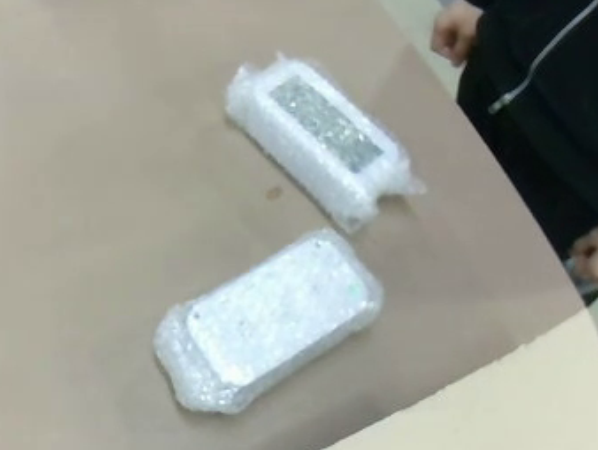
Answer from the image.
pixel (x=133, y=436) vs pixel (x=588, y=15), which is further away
Pixel (x=588, y=15)
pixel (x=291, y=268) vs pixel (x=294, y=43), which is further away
Pixel (x=294, y=43)
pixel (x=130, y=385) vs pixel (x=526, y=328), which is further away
Pixel (x=526, y=328)
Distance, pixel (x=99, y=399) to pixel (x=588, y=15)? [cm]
59.9 centimetres
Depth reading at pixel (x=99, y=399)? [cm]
45.0 centimetres
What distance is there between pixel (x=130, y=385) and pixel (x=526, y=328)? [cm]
35.3 centimetres
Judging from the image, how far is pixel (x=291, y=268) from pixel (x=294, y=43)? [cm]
29.5 centimetres
